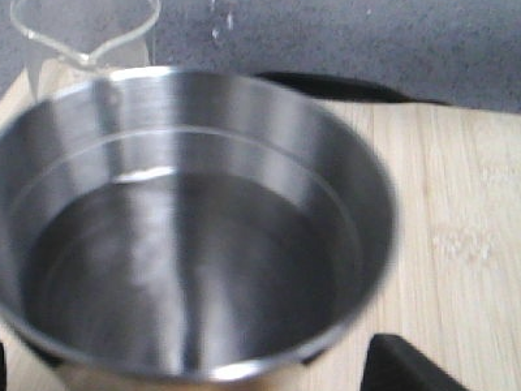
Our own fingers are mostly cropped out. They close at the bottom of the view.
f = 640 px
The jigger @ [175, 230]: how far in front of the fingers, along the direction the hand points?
0.008 metres
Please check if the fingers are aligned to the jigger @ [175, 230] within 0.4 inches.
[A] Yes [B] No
[B]
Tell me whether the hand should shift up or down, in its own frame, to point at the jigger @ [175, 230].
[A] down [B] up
[B]
